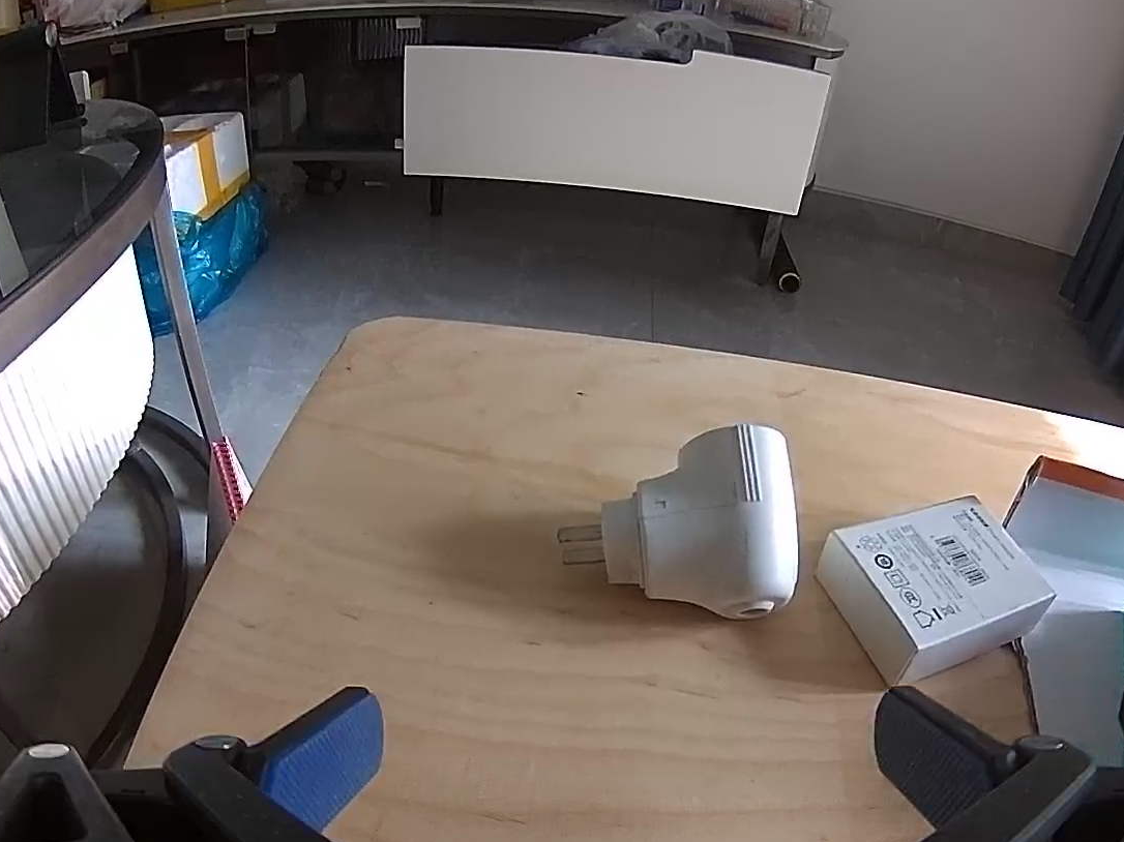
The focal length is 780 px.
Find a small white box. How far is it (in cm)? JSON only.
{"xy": [936, 584], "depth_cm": 25.6}
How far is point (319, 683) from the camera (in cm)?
22.8
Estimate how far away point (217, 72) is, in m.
0.991
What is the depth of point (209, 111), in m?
1.023
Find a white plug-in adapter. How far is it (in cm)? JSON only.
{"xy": [706, 533], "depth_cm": 24.0}
